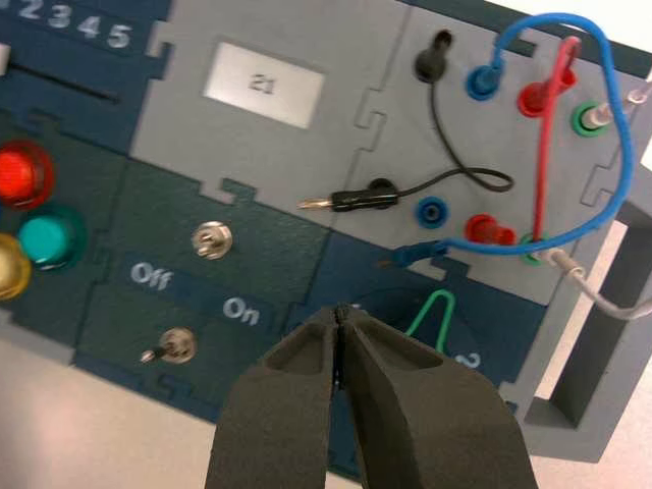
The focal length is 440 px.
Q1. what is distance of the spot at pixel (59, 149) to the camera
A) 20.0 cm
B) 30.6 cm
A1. A

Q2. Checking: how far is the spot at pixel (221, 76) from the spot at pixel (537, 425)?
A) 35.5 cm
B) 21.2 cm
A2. B

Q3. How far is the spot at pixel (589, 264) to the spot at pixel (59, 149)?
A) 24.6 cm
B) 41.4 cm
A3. A

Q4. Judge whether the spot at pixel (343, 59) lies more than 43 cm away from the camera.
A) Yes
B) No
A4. B

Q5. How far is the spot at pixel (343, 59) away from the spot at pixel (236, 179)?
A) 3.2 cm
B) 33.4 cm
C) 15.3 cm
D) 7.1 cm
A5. D

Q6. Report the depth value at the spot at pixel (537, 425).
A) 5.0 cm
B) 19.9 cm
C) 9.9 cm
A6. B

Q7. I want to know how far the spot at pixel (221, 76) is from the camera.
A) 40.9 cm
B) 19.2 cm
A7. B

